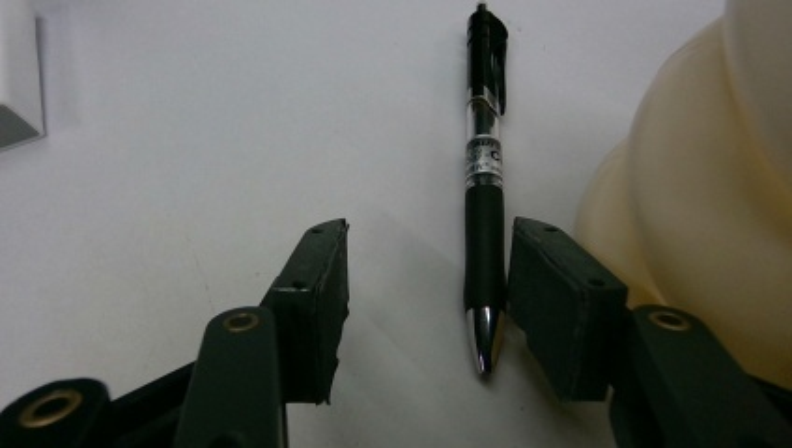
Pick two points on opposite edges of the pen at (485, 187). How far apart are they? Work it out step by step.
Real size ≈ 1.0 cm
Opposite edges: (468, 187), (502, 187)
Apparent size = 502 − 468 = 34 px
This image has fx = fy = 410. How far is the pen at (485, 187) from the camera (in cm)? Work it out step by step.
Distance from the camera = focal length × real size / apparent size = 410 × 1.0 / 34 = 12.1 cm
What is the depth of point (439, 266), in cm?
12.3
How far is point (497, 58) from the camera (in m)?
0.154
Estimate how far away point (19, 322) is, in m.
0.122
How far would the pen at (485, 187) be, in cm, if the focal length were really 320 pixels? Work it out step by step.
Distance from the camera = focal length × real size / apparent size = 320 × 1.0 / 34 = 9.4 cm
